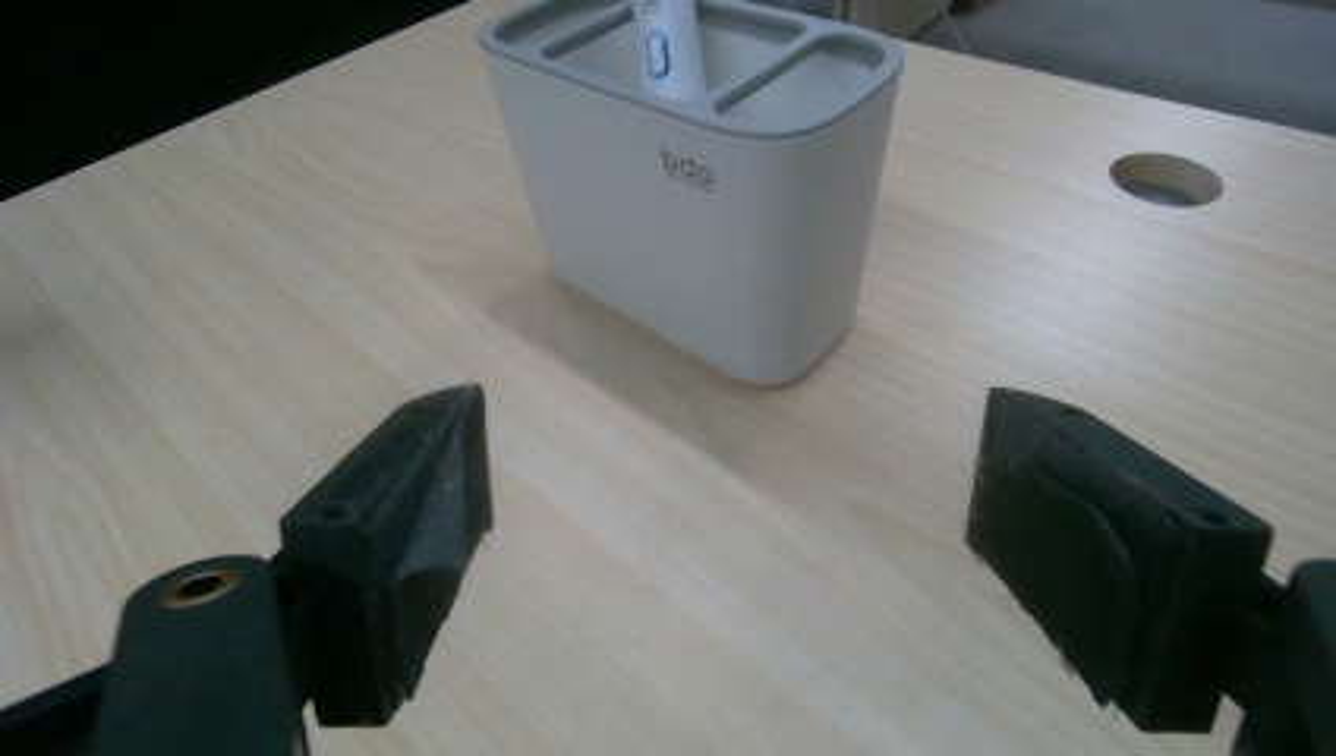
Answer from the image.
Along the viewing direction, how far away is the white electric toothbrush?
24.9 cm
